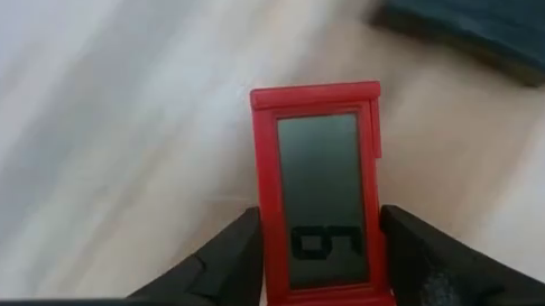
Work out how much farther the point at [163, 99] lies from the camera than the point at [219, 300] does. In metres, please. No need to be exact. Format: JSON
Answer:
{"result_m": 0.05}
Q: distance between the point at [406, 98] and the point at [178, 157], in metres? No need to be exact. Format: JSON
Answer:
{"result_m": 0.07}
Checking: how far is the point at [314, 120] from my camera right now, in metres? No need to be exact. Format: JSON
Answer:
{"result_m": 0.10}
